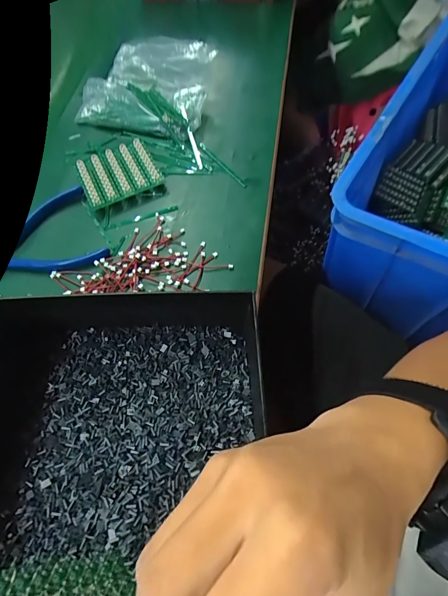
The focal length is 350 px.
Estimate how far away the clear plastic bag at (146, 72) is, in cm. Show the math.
Opposite edges: (83, 88), (206, 88)
Physical size ≈ 16.0 cm
Size in the image = 206 - 83 = 123 px
Depth = focal length · physical size / size in the image = 350 · 16.0 / 123 = 45.5 cm
